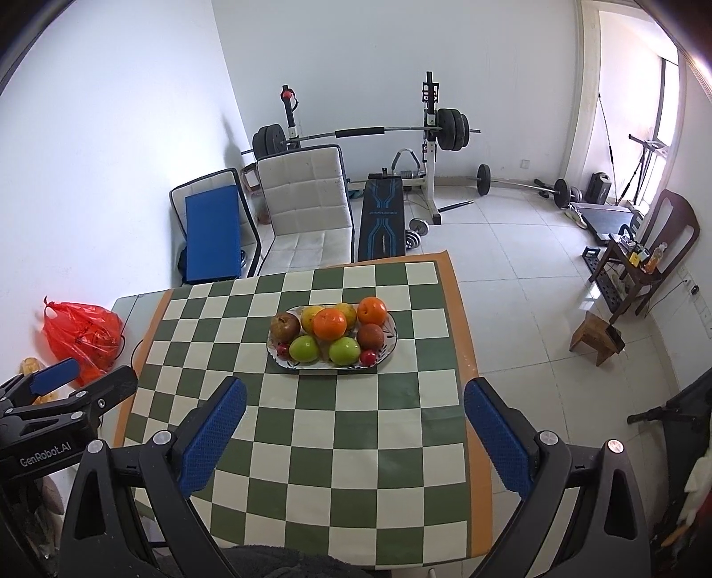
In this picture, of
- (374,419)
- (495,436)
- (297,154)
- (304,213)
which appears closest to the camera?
(495,436)

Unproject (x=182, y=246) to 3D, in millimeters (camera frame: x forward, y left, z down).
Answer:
(1246, 915, -298)

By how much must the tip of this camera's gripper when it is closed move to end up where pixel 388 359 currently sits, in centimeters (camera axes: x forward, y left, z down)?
(40.8, -6.8, 7.8)

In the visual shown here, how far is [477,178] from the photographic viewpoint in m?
2.10

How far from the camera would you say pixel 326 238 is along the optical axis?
1266 millimetres

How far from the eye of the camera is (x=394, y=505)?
0.36 m

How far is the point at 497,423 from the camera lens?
0.08m

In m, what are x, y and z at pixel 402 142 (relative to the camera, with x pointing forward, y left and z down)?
(1.938, -0.391, -1.286)

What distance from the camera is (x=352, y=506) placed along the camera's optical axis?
370mm

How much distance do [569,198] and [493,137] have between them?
899 millimetres

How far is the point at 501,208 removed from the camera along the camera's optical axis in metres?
1.99

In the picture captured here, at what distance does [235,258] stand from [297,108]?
1.35 meters

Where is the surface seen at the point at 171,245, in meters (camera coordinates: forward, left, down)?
(1.152, 0.923, -0.285)

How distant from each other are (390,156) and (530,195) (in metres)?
1.40

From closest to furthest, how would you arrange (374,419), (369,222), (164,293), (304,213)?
(374,419) < (164,293) < (304,213) < (369,222)

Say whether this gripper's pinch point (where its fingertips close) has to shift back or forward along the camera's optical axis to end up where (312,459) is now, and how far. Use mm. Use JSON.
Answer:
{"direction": "forward", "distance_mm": 301}

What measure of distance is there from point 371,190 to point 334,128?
2.082 ft

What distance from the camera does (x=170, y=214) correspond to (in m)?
1.13

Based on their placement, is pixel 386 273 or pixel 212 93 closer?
pixel 386 273

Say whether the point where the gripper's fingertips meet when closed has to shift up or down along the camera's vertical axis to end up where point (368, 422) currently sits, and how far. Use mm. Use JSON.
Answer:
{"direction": "down", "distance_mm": 182}

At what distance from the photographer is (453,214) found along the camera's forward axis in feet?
6.51

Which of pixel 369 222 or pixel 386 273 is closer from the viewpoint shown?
pixel 386 273

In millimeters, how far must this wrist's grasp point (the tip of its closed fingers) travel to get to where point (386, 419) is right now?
382

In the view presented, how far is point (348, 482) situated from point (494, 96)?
255.3 centimetres

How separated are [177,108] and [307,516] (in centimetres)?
182.7

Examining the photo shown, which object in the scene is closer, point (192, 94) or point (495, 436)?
point (495, 436)

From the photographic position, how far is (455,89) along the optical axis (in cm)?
155.8
